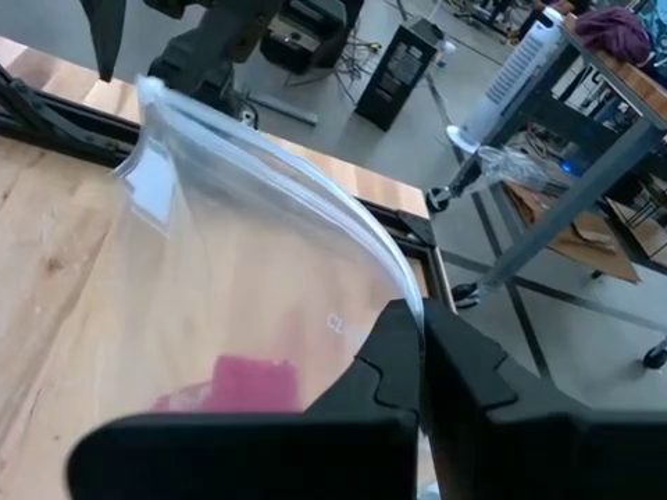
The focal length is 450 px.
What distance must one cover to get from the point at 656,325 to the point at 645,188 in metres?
0.92

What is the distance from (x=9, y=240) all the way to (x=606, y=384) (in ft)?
7.05

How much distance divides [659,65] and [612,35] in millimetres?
171

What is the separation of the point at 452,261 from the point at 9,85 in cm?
176.4

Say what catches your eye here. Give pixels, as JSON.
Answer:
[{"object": "pink roll", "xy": [252, 382]}]

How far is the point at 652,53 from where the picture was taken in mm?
1289

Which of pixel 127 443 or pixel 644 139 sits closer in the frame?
pixel 127 443

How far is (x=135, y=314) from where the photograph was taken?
17.01 inches

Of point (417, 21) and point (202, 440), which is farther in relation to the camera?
point (417, 21)

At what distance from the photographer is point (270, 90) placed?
2366 mm

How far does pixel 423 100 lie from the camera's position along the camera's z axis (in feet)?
10.42

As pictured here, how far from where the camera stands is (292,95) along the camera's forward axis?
7.991ft

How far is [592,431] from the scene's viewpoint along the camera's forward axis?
0.112 feet

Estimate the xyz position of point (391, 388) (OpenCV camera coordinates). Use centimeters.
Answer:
(0.8, 2.0, 6.4)

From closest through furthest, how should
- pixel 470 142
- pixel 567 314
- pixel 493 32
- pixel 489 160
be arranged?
pixel 489 160
pixel 567 314
pixel 470 142
pixel 493 32

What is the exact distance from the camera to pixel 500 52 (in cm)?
503.7

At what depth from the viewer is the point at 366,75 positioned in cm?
302.2

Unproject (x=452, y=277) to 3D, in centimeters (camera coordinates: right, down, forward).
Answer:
(51.7, 11.7, 192.5)
